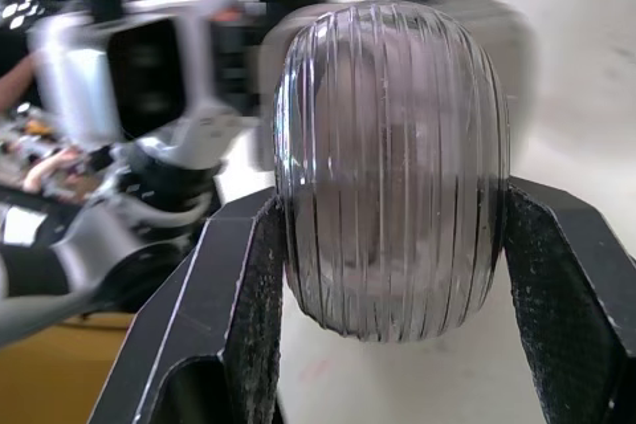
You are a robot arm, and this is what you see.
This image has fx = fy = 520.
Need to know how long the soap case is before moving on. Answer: 0.062 m
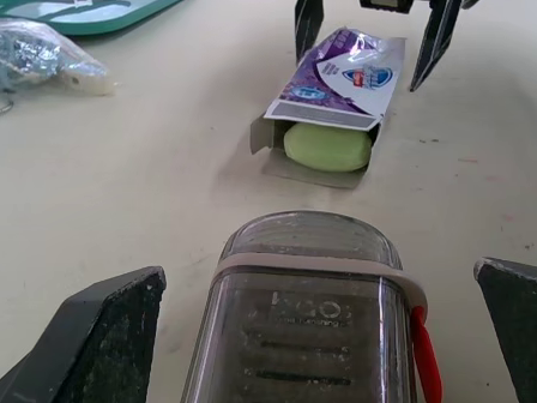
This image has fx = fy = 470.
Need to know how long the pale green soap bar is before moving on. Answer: 0.046 m
